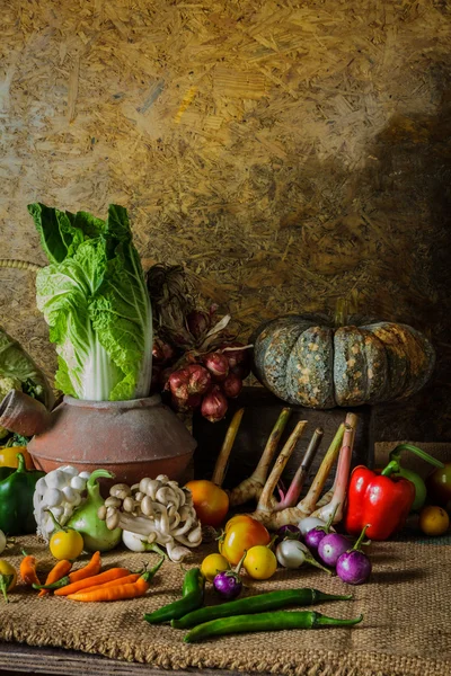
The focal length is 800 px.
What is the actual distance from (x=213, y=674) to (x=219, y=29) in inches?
105

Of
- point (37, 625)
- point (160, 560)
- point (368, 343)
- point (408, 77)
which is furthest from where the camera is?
point (408, 77)

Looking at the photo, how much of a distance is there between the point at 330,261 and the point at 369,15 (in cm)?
105

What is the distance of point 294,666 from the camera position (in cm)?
176

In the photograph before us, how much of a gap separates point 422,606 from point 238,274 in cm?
189

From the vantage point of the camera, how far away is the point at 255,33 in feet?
11.3

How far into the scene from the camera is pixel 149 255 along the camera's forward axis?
3650mm

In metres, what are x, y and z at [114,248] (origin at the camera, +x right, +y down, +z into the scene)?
(-0.35, -0.29, 2.54)

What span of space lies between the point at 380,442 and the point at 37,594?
1903 mm

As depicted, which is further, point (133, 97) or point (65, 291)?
point (133, 97)

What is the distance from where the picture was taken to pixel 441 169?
3410 mm

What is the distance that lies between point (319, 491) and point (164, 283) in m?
0.91

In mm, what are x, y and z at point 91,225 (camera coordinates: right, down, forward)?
(-466, -391, 2773)

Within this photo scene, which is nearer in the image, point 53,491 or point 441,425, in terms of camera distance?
point 53,491

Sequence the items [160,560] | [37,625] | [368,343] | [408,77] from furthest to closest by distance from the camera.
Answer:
[408,77]
[368,343]
[160,560]
[37,625]

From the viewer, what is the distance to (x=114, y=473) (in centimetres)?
251

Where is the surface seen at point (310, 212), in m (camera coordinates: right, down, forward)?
(0.38, -0.56, 3.52)

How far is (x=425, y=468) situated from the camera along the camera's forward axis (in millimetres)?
3279

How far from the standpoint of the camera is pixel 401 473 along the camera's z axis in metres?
2.86

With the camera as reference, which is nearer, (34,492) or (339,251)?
(34,492)

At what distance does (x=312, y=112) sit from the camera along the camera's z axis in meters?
3.45

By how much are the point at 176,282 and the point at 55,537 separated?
100cm

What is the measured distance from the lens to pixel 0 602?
6.77 ft
